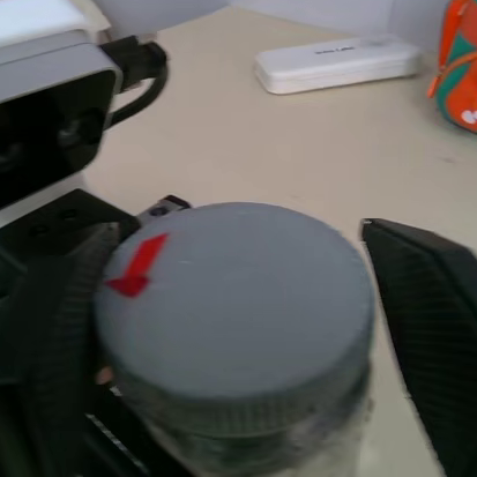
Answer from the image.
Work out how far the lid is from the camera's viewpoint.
The depth is 0.077 meters.
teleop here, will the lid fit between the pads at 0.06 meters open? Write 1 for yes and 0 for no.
1
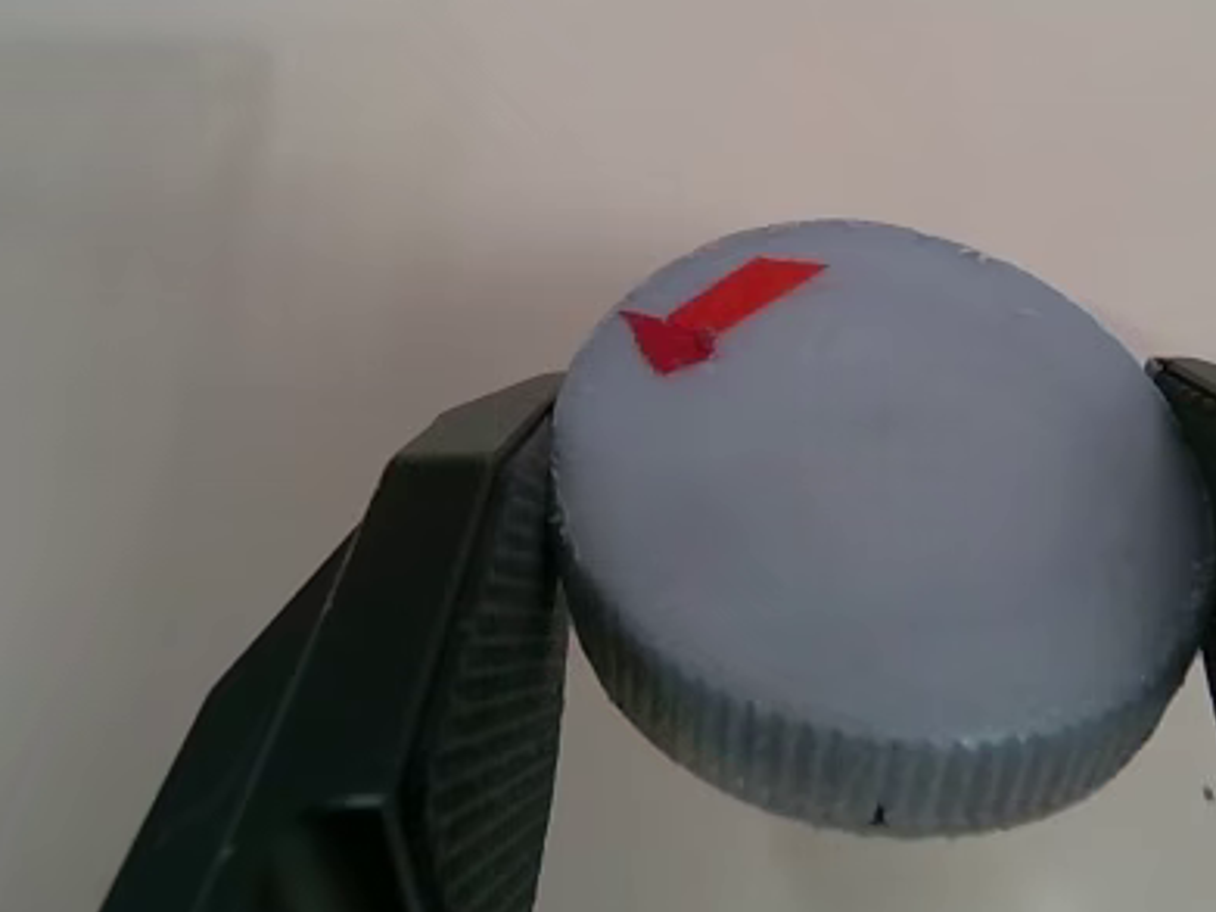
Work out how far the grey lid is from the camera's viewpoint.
The depth is 0.082 meters.
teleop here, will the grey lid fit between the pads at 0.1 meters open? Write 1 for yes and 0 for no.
1
